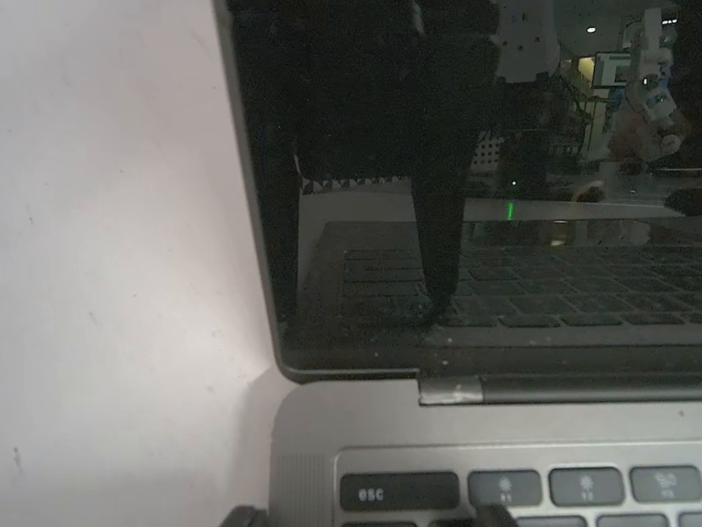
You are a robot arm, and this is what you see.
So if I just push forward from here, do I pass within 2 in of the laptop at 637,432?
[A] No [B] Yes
A
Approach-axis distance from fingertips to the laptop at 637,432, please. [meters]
0.017 m
